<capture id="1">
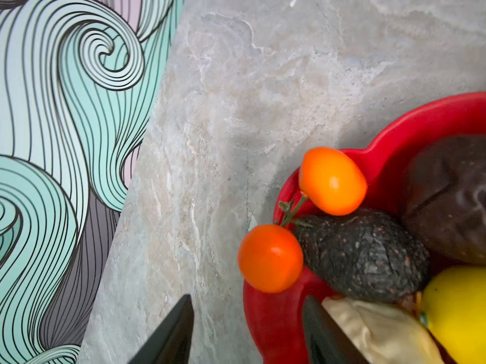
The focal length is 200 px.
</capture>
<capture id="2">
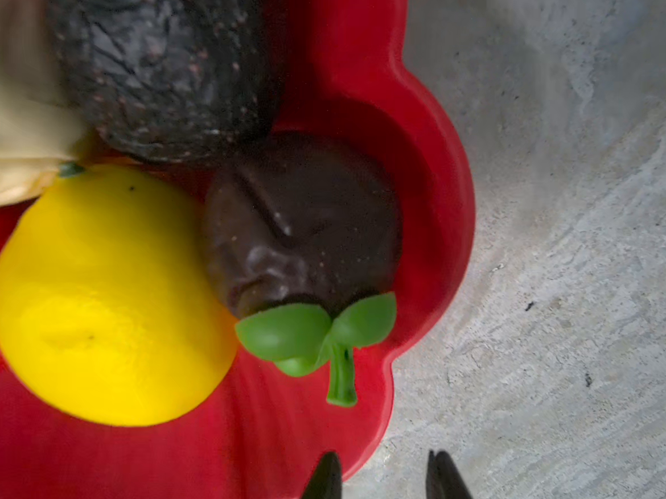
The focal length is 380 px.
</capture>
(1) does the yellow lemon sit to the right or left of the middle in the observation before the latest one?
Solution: Right.
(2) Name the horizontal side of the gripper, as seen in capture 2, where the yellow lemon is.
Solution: Left.
